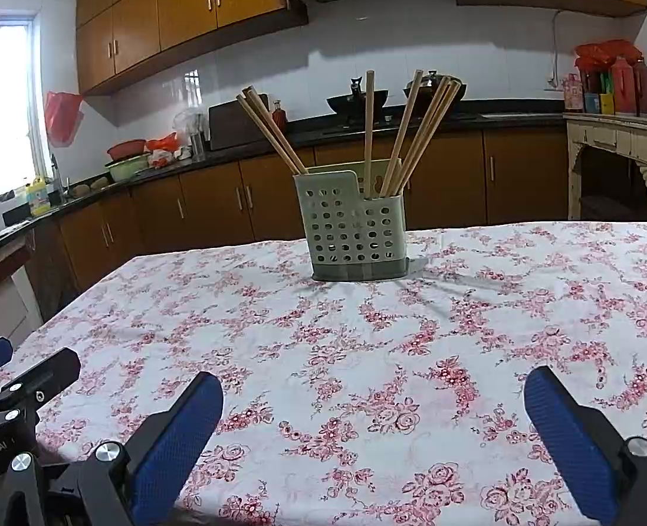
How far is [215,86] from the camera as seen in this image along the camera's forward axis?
84.76 inches

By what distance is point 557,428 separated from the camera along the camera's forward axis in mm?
77

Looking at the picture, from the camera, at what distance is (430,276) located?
0.447m

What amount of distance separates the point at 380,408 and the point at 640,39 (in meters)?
2.480

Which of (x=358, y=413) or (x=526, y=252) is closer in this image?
(x=358, y=413)

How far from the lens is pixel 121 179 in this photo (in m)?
2.117

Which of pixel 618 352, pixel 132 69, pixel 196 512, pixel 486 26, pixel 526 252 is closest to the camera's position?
pixel 196 512

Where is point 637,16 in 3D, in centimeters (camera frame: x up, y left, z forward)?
(149.9, -175.6, 113.7)

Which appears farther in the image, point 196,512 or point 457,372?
point 457,372

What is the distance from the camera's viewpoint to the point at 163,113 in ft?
7.551

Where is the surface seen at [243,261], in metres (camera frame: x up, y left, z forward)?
(0.002, 0.137, 0.616)

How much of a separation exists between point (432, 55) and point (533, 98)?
0.652m

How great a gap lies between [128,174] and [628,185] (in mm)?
2935

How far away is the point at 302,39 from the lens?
1922 millimetres

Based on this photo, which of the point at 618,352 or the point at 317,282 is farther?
the point at 317,282

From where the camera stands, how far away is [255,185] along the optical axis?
1.735 meters

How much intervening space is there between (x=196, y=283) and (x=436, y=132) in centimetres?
127.8

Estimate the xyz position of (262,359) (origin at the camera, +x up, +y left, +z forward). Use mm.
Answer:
(-94, 61, 348)

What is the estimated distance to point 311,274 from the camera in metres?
0.516

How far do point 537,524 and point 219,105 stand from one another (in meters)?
2.448

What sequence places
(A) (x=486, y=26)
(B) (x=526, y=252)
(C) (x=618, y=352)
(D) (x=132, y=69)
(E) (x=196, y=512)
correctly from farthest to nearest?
(D) (x=132, y=69)
(A) (x=486, y=26)
(B) (x=526, y=252)
(C) (x=618, y=352)
(E) (x=196, y=512)

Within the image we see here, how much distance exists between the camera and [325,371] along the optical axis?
315 millimetres

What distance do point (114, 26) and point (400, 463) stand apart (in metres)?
2.707
